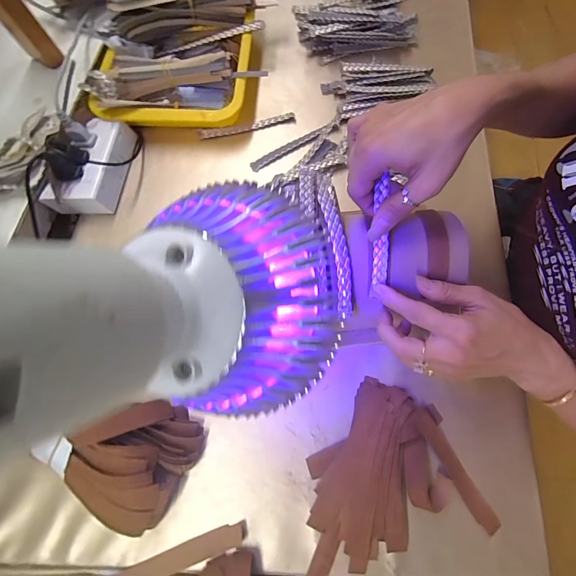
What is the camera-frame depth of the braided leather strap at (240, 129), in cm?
47.5
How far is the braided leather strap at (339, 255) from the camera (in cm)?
29.5
